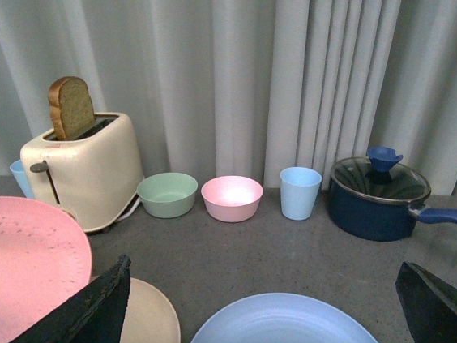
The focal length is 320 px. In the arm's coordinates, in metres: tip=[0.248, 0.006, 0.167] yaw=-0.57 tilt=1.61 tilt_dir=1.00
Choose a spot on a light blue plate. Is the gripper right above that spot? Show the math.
Light blue plate: pixel (272, 340)
Where the gripper would land: below the image
Gap right in the image ~ 0.031 m
Gap up in the image ~ 0.185 m
Image right, in the arm's axes = (cos(yaw), sin(yaw)) = (cos(-0.57), sin(-0.57)) = (0.842, -0.540)
Image up, in the arm's axes = (-sin(yaw), cos(yaw)) = (0.540, 0.842)
Move = gap right * image right + gap up * image up = 0.031 * (0.842, -0.540) + 0.185 * (0.540, 0.842) = (0.126, 0.139) m
Target = tip + move = (0.248, 0.006) + (0.126, 0.139) = (0.374, 0.145) m
Distance to move = sqrt(0.126**2 + 0.139**2) = 0.188 m
Lined up (within 0.02 m)? 0.188 >= 0.02, so no
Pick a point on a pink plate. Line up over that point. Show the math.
Pink plate: pixel (33, 255)
Where the gripper would land: below the image
Gap right in the image ~ -0.213 m
Gap up in the image ~ 0.178 m
Image right, in the arm's axes = (cos(yaw), sin(yaw)) = (cos(-0.57), sin(-0.57)) = (0.842, -0.540)
Image up, in the arm's axes = (-sin(yaw), cos(yaw)) = (0.540, 0.842)
Move = gap right * image right + gap up * image up = -0.213 * (0.842, -0.540) + 0.178 * (0.540, 0.842) = (-0.083, 0.265) m
Target = tip + move = (0.248, 0.006) + (-0.083, 0.265) = (0.165, 0.271) m
Distance to move = sqrt((-0.083)**2 + 0.265**2) = 0.278 m
Lined up before the move (within 0.02 m)? 0.278 >= 0.02, so no
